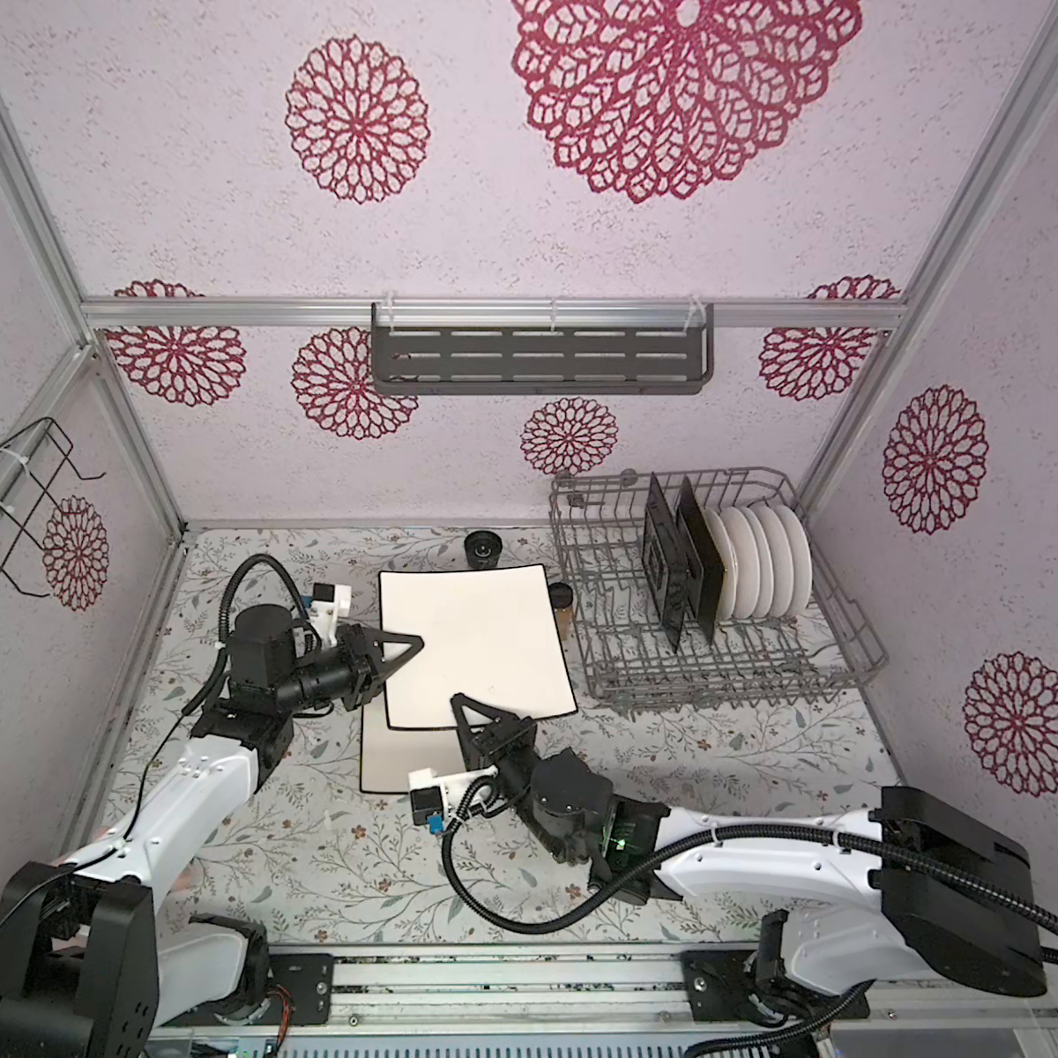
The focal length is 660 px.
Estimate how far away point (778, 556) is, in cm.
98.9
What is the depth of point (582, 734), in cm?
96.2
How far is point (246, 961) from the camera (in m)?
0.65
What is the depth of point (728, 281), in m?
0.93
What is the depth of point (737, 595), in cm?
99.8
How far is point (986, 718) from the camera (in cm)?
84.6
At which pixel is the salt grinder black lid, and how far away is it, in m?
(478, 541), 1.044 m
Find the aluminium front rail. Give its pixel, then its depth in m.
(307, 990), 0.748 m
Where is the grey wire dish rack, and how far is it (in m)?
(712, 589), 0.950 m
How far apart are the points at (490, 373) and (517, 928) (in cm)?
71.8
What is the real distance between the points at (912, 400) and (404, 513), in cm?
84.2
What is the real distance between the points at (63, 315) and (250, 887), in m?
0.82
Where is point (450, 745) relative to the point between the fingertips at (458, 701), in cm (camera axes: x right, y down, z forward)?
-0.9, 4.3, -3.0
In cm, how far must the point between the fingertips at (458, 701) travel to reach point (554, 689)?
11.0
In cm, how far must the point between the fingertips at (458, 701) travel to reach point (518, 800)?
14.3
